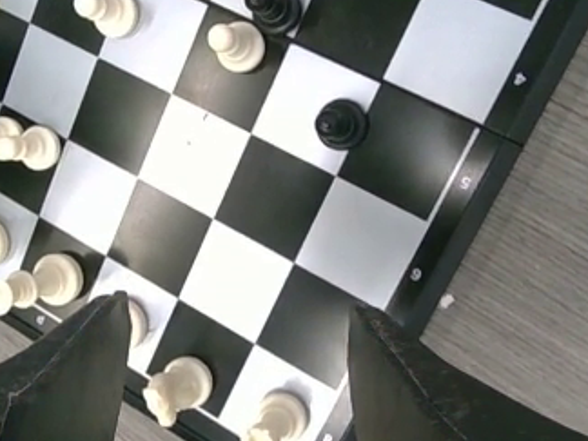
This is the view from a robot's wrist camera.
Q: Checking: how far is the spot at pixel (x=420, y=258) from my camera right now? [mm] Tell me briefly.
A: About 220 millimeters from the camera.
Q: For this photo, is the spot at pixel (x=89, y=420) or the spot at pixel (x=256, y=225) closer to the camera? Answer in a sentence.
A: The spot at pixel (x=89, y=420) sits closer.
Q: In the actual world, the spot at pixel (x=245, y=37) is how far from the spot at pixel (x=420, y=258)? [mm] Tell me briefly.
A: Roughly 87 millimeters in a straight line.
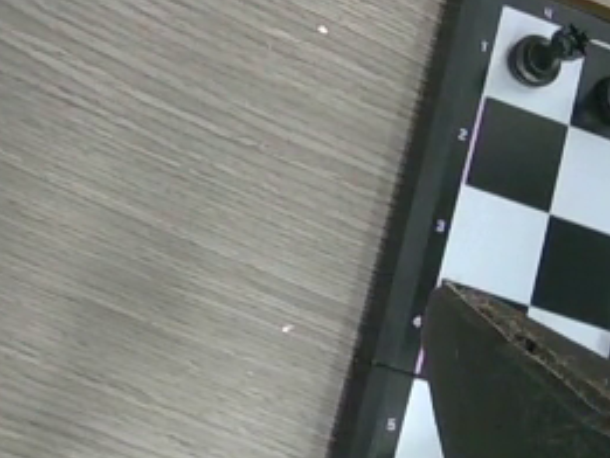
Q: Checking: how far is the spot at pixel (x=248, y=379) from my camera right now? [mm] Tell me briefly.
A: About 292 millimeters from the camera.
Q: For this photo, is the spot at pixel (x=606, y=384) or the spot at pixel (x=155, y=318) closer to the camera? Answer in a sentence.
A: The spot at pixel (x=606, y=384) sits closer.
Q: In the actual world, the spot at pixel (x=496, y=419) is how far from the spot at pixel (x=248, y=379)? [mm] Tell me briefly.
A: Roughly 176 millimeters in a straight line.
